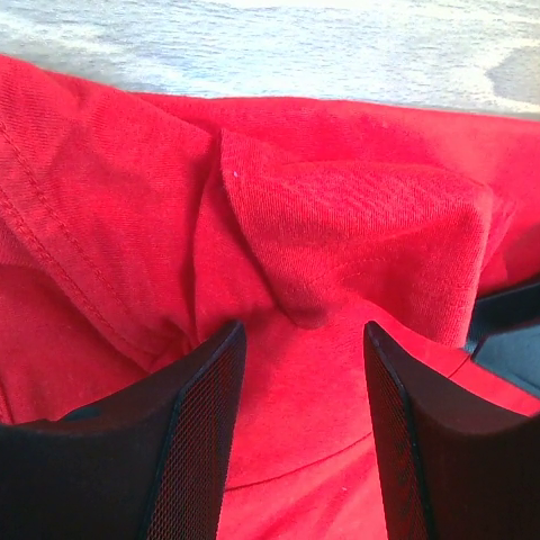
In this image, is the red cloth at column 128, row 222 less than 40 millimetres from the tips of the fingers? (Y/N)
N.

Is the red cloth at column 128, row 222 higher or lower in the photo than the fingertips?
Higher.

